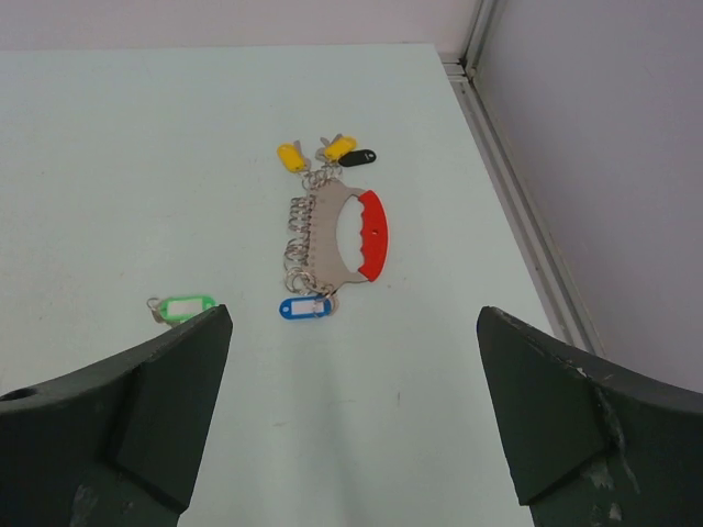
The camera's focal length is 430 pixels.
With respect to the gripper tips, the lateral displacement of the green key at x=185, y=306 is 6 inches to the left.
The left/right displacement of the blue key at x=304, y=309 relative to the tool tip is 2 inches to the left.
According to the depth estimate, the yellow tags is 20 inches from the camera.
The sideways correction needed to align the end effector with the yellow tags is 3 inches to the left.
